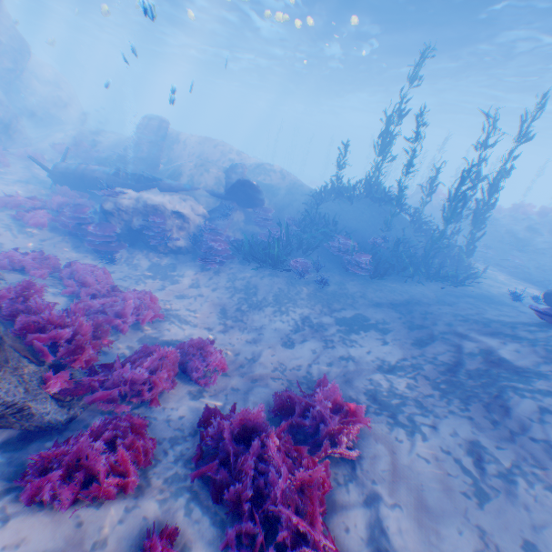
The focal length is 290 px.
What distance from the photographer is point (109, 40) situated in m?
41.4

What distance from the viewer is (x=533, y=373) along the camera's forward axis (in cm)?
524

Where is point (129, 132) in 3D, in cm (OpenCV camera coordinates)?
(-2488, -2451, 4960)

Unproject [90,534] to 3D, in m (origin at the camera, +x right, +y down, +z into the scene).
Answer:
(-1.68, 2.34, 2.72)

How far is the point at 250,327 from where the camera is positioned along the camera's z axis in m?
8.91

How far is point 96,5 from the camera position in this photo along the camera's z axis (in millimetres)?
28281

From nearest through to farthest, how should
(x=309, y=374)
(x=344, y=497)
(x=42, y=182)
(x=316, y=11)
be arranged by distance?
(x=344, y=497)
(x=309, y=374)
(x=42, y=182)
(x=316, y=11)

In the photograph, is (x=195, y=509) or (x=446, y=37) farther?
(x=446, y=37)

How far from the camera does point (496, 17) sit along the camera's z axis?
15630 millimetres

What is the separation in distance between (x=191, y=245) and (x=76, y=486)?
34.2 ft

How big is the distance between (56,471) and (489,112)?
4620cm

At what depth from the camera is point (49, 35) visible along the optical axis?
43.8 metres

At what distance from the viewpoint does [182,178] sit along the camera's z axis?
1457 cm

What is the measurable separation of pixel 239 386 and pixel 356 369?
2.64m

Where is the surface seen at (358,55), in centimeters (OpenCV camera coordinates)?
(742, -1977, 2545)

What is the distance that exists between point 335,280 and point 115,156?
1639cm

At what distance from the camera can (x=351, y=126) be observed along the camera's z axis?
73375 millimetres

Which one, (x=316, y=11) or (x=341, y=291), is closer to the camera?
(x=341, y=291)

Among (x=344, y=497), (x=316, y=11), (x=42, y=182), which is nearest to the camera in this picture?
(x=344, y=497)

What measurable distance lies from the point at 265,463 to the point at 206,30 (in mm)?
36719

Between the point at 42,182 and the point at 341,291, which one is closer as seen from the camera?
the point at 341,291

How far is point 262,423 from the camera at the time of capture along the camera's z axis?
4076 millimetres

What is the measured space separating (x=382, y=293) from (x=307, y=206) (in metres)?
6.84
